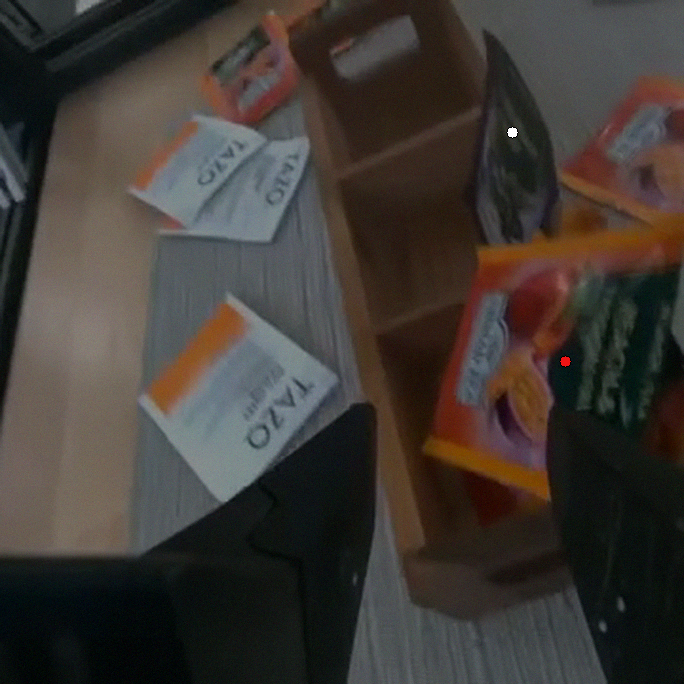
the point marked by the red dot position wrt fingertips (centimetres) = 2.6 right, 0.1 up, 3.7 forward
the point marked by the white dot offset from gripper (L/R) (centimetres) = 2.2 right
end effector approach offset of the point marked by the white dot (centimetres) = 10.8
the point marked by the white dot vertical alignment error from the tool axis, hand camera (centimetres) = 4.9 up
